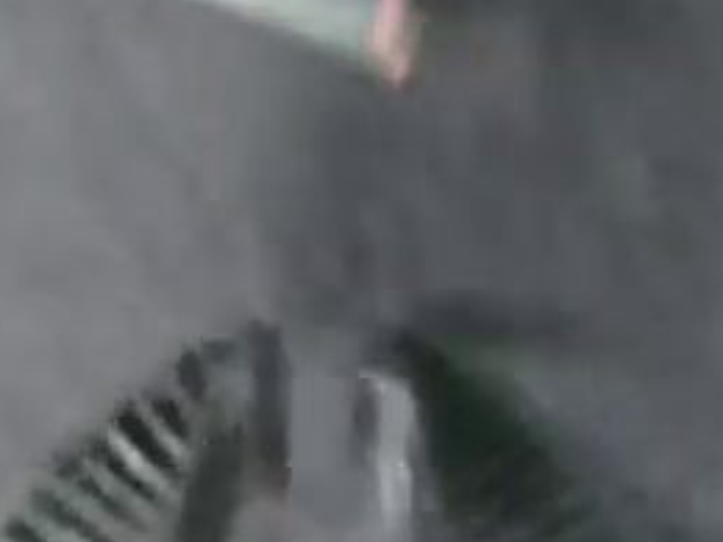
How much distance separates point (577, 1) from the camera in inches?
4.31

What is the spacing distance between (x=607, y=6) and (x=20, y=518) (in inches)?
2.54

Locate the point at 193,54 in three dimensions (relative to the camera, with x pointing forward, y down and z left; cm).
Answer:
(12.0, -2.1, 1.6)

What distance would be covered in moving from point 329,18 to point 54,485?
0.156ft

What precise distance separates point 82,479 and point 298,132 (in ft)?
0.126

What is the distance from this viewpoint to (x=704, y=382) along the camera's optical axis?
121 mm

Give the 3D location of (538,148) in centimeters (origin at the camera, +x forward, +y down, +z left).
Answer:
(11.6, -1.1, -1.6)

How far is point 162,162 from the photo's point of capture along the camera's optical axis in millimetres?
125

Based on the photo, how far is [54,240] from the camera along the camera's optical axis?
132 millimetres

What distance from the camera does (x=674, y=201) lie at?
4.51 inches

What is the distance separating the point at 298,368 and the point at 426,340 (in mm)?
13

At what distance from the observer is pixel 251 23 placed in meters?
0.117

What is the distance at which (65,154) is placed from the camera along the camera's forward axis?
0.128 meters

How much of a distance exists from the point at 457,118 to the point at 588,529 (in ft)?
0.129

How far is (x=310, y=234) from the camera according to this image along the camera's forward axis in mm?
125

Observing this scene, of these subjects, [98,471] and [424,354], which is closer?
[98,471]

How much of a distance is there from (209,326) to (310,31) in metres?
0.034

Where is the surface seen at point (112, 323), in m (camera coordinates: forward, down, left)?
(0.134, 0.006, 0.026)

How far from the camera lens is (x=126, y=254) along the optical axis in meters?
0.130
